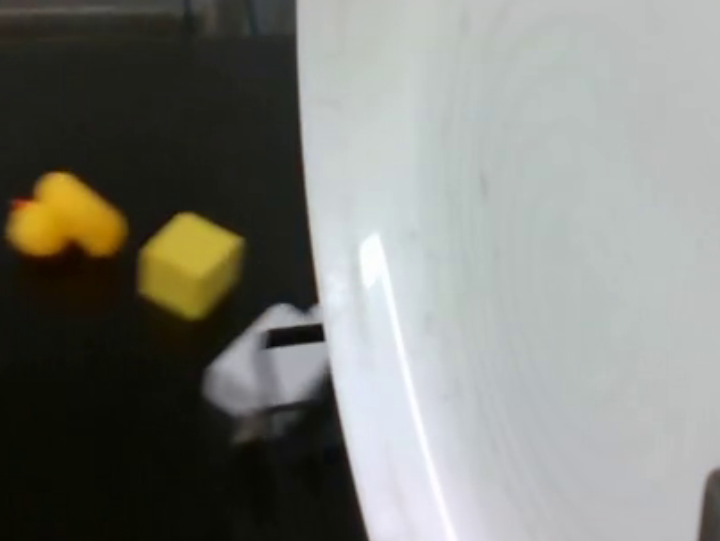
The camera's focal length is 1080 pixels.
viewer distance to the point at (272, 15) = 77.4 cm.
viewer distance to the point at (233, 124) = 64.1 cm.
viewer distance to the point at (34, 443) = 49.5 cm.
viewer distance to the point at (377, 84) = 21.9 cm.
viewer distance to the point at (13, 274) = 55.4 cm.
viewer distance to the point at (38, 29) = 74.6 cm.
